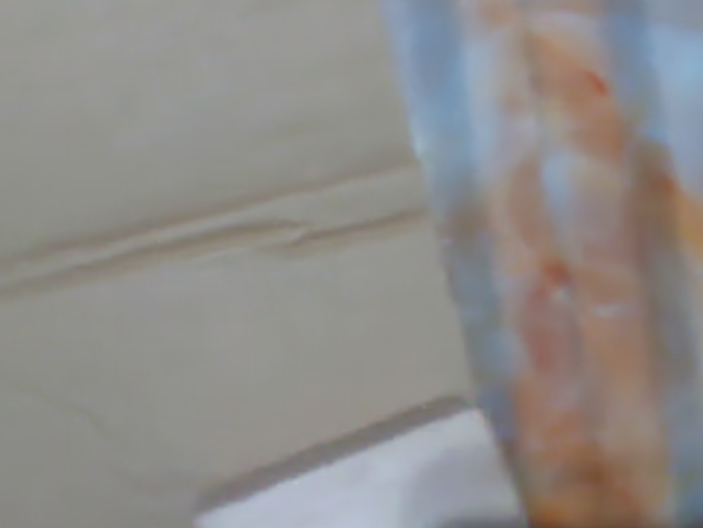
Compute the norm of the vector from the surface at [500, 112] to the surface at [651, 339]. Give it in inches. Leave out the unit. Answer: 2.6
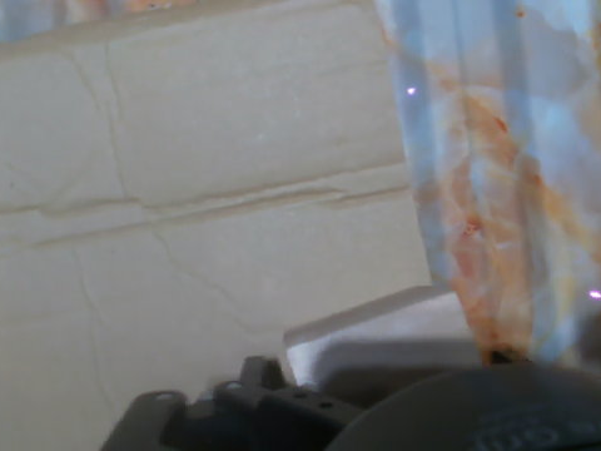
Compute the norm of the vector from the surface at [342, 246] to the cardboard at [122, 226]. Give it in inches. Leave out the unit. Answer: 3.8
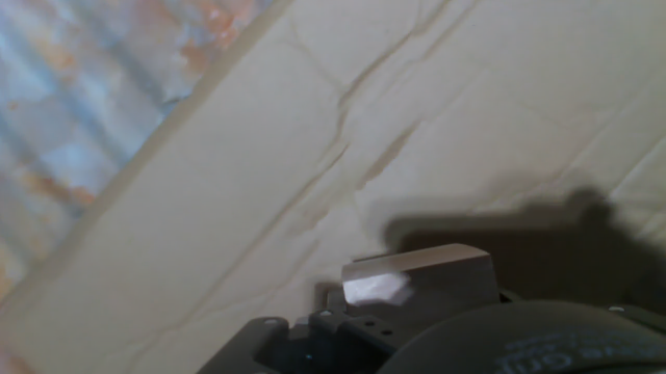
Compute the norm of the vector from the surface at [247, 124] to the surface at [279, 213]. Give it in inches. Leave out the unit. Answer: 2.4
